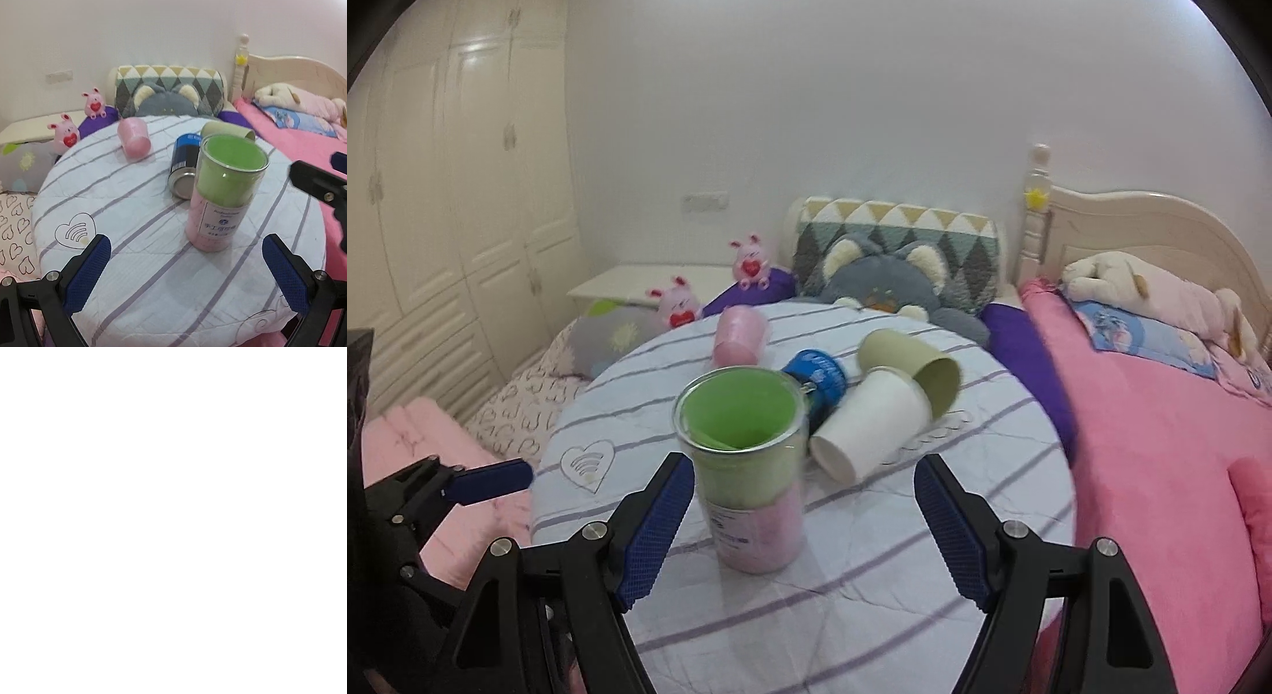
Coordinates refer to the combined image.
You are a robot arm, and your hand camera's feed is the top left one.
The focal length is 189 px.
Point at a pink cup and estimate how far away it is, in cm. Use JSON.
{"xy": [133, 140], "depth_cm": 34.1}
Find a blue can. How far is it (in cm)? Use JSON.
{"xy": [185, 167], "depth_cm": 25.9}
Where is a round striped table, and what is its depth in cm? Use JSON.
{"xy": [134, 195], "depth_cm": 28.9}
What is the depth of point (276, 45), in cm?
98.8
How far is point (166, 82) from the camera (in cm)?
99.1
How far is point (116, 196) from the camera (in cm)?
28.1
